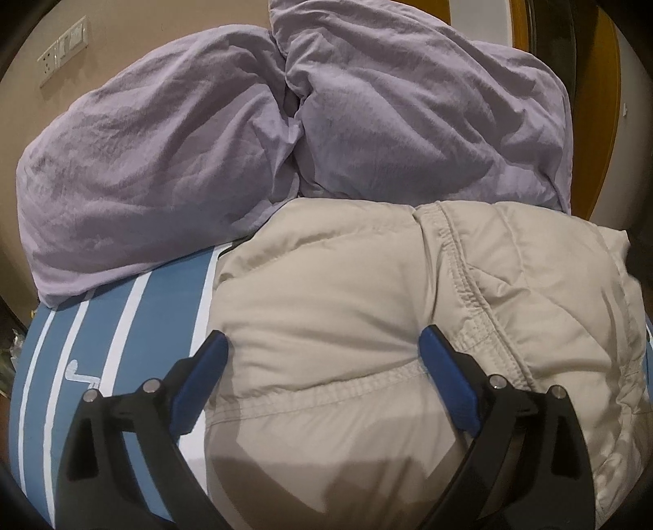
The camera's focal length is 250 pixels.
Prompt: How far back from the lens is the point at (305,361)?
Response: About 9.6 cm

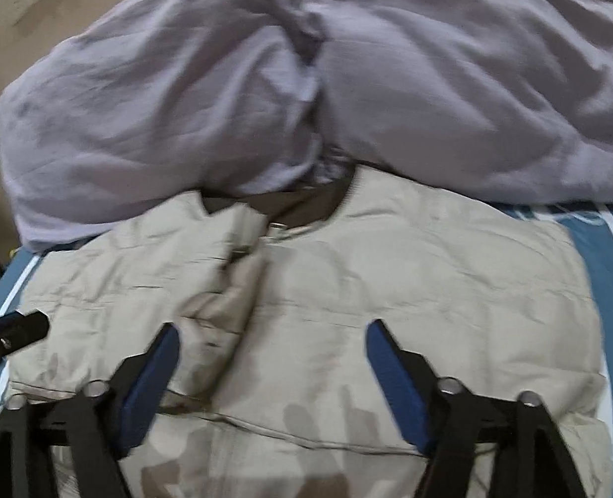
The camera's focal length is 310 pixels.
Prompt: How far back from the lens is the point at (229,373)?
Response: About 19.9 cm

